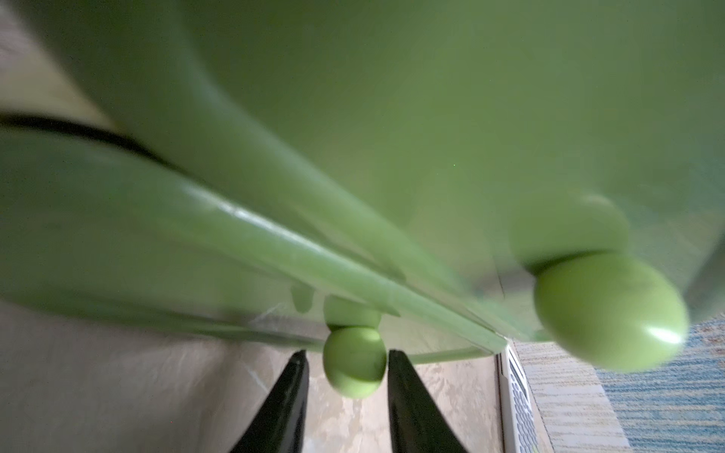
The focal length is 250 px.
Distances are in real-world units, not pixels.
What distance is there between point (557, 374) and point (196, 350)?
2.101ft

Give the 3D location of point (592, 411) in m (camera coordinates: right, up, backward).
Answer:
(0.426, -0.315, -0.446)

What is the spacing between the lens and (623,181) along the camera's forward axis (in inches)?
1.53

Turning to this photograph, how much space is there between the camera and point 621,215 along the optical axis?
4.4 centimetres

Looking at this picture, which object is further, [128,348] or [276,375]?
[276,375]

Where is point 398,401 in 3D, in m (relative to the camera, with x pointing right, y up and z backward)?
(0.015, -0.053, -0.080)

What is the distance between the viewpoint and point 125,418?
0.236ft

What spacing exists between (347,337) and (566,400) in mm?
617

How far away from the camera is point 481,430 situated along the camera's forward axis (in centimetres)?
23.6

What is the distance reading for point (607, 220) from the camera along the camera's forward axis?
0.04m

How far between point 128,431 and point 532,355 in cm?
64.6

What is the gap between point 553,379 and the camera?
486 mm

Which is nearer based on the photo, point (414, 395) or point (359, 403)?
point (414, 395)

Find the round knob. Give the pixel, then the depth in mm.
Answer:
(355,366), 85 mm

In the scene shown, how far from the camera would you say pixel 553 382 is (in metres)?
0.48

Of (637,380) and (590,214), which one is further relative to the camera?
(637,380)

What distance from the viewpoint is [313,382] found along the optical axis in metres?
0.12

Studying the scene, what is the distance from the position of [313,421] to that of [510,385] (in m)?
0.31
